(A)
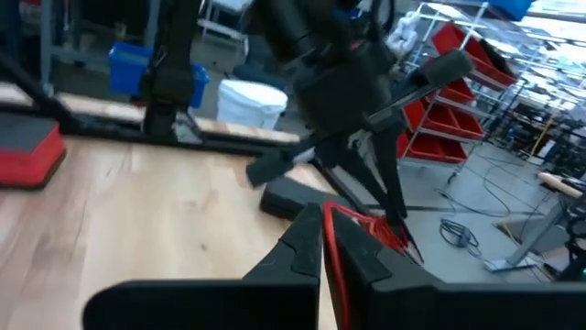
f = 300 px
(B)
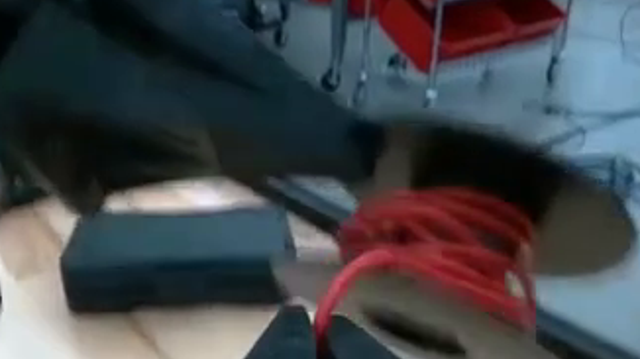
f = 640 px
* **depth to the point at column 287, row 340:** 0.09 m
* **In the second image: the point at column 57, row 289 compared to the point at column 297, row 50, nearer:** The point at column 57, row 289
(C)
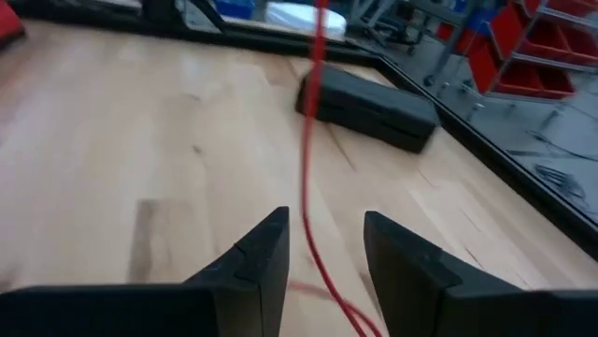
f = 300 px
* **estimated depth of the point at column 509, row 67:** 2.59 m
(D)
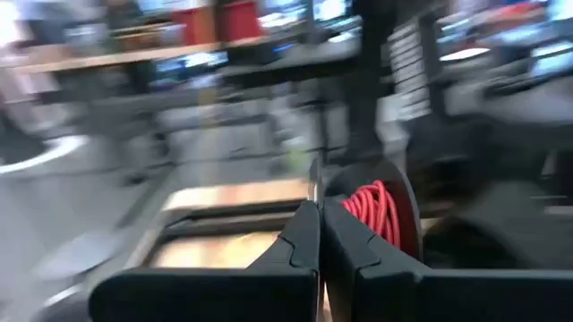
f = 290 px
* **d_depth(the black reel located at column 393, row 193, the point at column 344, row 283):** 0.05 m
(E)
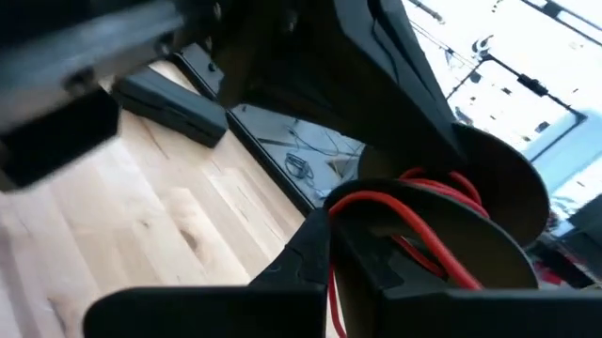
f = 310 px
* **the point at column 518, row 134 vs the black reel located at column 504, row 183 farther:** The point at column 518, row 134
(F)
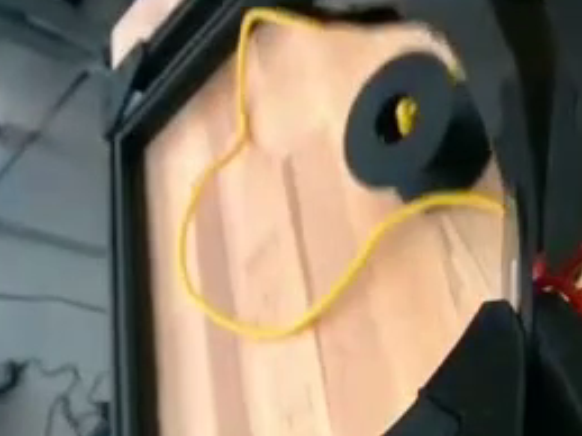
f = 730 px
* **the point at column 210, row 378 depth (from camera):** 0.44 m
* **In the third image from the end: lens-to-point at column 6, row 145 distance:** 1.29 m
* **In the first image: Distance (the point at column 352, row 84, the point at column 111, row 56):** 1.94 m
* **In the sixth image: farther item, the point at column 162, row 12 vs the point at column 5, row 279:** The point at column 5, row 279
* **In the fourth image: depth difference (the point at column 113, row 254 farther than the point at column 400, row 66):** 1.31 m
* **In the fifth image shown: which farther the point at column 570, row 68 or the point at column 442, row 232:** The point at column 570, row 68
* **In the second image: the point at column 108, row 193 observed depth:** 0.17 m
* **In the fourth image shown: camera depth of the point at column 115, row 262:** 1.57 m
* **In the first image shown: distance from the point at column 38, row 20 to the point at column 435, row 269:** 3.22 m
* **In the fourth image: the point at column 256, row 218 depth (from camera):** 0.55 m
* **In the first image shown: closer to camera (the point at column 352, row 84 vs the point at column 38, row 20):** The point at column 352, row 84
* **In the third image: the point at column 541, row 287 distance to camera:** 0.22 m
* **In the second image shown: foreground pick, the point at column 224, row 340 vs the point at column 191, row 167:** The point at column 191, row 167
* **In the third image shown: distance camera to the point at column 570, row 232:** 0.28 m
